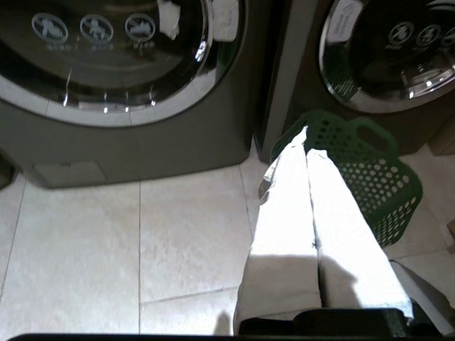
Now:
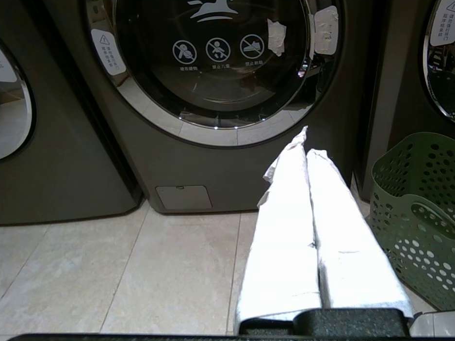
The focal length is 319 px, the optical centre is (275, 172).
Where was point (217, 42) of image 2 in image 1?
[94, 20]
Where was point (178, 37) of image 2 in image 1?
[38, 9]
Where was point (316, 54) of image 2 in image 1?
[214, 40]
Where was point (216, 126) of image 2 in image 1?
[103, 109]
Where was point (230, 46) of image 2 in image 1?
[112, 26]
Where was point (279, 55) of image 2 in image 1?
[173, 38]
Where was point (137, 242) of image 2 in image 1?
[19, 225]
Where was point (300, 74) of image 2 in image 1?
[197, 58]
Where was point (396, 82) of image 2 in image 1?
[294, 67]
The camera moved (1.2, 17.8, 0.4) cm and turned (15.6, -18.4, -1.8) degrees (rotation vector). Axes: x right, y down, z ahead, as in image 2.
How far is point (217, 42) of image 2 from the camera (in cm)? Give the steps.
Same point in image 1: (94, 20)
Lens distortion: small
Corrected for the turn = (94, 20) rotated by (-15.6, 18.4, 1.8) degrees = (224, 124)
Parallax in y = 124 - 42 = 82 px
Pixels from centre = 124 - 172 = -48 px
Depth = (focal length · move down - pixels from centre · move ahead) / parallax = (319 · 17.8 - (-48) · 0.4) / 82 = (5678.2 - (-19.2)) / 82 = 5697.4 / 82 = 69.5 cm
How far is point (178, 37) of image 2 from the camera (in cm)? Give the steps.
Same point in image 1: (38, 9)
Lens distortion: small
Corrected for the turn = (38, 9) rotated by (-15.6, 18.4, 1.8) degrees = (185, 119)
Parallax in y = 119 - 37 = 82 px
Pixels from centre = 119 - 172 = -53 px
Depth = (focal length · move down - pixels from centre · move ahead) / parallax = (319 · 17.8 - (-53) · 0.4) / 82 = (5678.2 - (-21.2)) / 82 = 5699.4 / 82 = 69.5 cm
